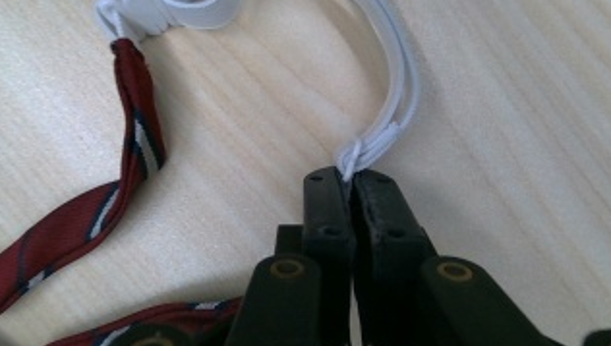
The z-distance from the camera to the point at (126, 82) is 111mm.
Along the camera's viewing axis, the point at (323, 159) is 118mm out.
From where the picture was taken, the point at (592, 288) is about 121mm away.
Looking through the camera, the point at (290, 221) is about 119mm away.
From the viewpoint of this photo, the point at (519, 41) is 116mm away.
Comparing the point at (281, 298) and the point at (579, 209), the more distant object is the point at (579, 209).
